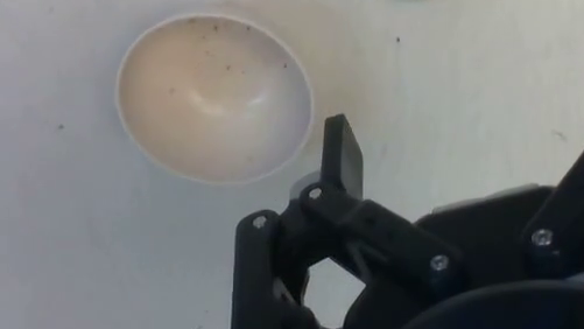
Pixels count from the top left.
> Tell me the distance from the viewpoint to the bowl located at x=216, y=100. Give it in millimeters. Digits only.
486
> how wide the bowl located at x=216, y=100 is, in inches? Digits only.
4.6
